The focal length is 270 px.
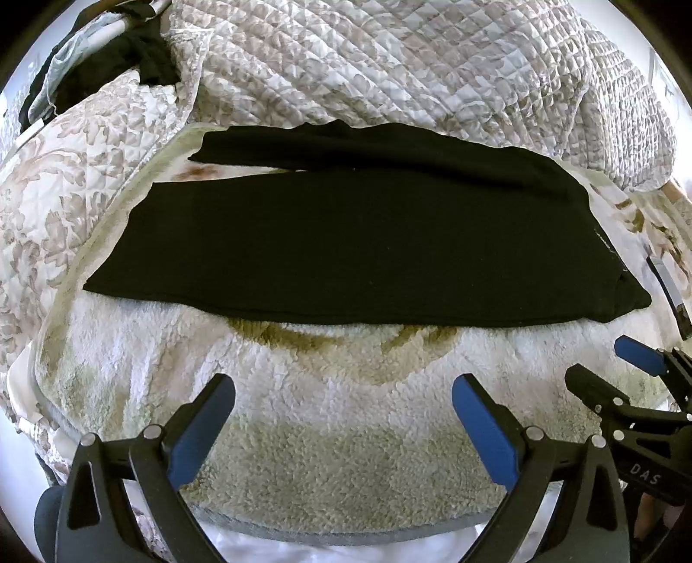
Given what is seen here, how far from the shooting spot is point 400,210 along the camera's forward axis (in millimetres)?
212

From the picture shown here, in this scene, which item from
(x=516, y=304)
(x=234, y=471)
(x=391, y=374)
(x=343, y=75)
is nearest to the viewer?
(x=234, y=471)

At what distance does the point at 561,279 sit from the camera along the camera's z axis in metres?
0.171

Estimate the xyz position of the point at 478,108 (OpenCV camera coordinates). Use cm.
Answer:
(24.7, -34.1, 34.2)

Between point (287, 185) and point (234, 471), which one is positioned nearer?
point (234, 471)

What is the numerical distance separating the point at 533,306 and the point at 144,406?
26.7 cm

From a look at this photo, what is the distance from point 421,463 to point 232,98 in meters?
0.541

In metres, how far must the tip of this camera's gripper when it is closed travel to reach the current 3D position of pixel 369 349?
0.024

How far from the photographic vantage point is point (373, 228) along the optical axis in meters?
0.199

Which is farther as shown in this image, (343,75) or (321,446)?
(343,75)

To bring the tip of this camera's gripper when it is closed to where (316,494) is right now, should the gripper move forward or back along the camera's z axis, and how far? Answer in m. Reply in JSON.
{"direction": "back", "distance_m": 0.030}

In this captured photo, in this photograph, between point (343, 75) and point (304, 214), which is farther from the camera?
point (343, 75)

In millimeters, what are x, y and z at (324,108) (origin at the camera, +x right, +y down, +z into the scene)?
(-29, -324, 374)

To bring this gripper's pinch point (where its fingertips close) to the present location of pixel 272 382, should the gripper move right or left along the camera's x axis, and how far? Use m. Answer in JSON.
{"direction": "left", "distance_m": 0.037}

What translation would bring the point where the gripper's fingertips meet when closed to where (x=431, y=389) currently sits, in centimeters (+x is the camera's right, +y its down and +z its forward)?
(4.8, 1.4, 0.1)

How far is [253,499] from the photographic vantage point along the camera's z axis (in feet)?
0.316

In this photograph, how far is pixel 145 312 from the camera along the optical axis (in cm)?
15.1

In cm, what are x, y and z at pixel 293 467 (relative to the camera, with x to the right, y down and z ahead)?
(-2.3, 8.1, 10.8)

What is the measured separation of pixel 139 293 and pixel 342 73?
1.428ft

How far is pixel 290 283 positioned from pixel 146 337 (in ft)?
0.350

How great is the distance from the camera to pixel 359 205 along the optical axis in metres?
0.216

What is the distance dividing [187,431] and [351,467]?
0.080 m

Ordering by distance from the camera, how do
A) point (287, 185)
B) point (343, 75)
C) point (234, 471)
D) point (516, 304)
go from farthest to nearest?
point (343, 75), point (287, 185), point (516, 304), point (234, 471)

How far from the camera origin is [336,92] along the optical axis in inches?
13.79

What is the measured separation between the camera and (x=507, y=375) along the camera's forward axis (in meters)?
0.134

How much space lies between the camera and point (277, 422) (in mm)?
121

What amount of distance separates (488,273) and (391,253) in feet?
0.244
